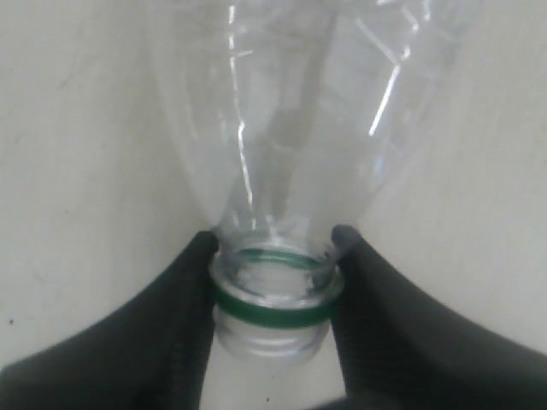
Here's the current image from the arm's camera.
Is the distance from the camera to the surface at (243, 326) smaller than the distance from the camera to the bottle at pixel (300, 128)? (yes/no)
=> yes
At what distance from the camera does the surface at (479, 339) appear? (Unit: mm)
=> 69 millimetres
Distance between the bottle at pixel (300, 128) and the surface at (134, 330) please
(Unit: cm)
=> 7.5 centimetres
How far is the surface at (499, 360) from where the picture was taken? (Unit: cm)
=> 6.2 centimetres
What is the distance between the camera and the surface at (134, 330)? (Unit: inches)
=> 2.8 inches
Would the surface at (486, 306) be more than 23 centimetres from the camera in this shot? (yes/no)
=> no
